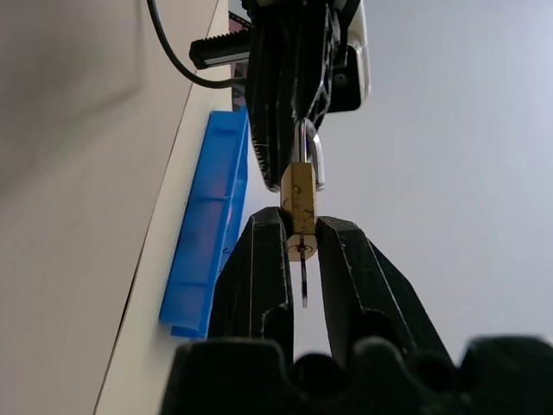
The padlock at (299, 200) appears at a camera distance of 10.1 cm.
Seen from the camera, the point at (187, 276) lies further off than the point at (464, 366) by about 32.5 cm.
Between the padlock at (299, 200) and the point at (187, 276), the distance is 30.7 cm.
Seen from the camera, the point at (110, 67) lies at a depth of 20.0 cm.
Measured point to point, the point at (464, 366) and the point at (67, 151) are 18.5 cm apart.
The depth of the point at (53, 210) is 16.7 cm.
